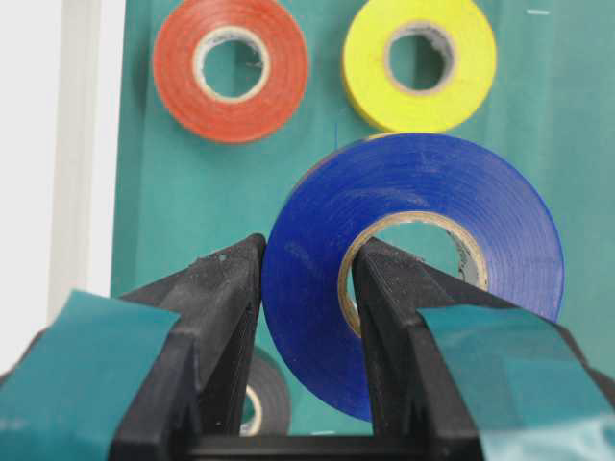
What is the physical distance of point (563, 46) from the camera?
32.9cm

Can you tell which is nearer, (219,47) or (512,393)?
(512,393)

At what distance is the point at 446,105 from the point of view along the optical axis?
1.009ft

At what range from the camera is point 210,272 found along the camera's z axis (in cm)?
11.8

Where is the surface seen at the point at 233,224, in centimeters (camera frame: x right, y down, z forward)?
(-3.3, -0.1, 32.5)

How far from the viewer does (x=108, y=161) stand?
293 millimetres

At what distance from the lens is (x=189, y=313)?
9.0cm

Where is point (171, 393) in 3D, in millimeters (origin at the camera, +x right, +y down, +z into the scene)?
(-14, 19, 70)

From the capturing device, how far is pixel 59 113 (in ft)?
1.06

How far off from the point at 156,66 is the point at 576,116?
224 mm

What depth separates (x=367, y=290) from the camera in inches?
4.86

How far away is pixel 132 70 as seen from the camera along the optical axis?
0.32 metres

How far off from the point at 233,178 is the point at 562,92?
18.4 centimetres

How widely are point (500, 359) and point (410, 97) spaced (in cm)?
24.4

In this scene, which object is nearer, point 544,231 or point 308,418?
point 544,231

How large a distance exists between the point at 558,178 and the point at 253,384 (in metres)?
0.20

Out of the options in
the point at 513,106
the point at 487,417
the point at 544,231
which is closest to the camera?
the point at 487,417
